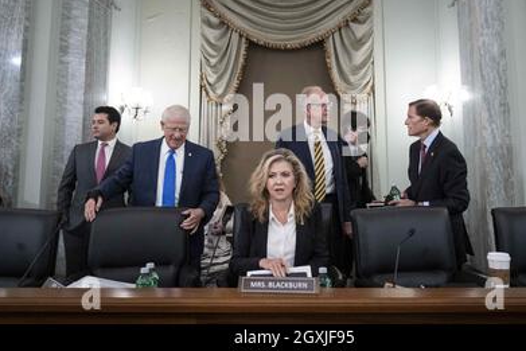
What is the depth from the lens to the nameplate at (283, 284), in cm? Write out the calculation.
Edge pixels: (238, 284), (318, 284)
True size across the view ≈ 21.9 cm
Size in the image = 318 - 238 = 80 px
Focal length ≈ 470 px
Distance from the camera = focal length * true size / size in the image = 470 * 21.9 / 80 = 128.7 cm
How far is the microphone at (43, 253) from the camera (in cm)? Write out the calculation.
Edge pixels: (57, 212), (29, 286)
True size across the view ≈ 34.0 cm
Size in the image = sqrt((57 - 29)^2 + (286 - 212)^2) = 79 px
Distance from the camera = focal length * true size / size in the image = 470 * 34.0 / 79 = 202.3 cm
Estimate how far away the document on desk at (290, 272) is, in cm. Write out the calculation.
Edge pixels: (247, 271), (311, 271)
True size across the view ≈ 23.0 cm
Size in the image = 311 - 247 = 64 px
Distance from the camera = focal length * true size / size in the image = 470 * 23.0 / 64 = 168.9 cm
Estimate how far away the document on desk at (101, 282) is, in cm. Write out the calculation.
Edge pixels: (67, 285), (135, 285)
True size across the view ≈ 23.5 cm
Size in the image = 135 - 67 = 68 px
Distance from the camera = focal length * true size / size in the image = 470 * 23.5 / 68 = 162.4 cm
